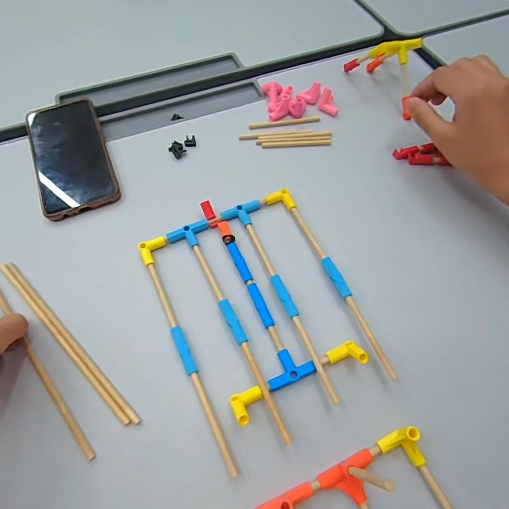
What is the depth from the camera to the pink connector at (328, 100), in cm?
40.9
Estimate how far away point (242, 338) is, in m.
0.285
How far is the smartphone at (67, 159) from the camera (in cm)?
37.5
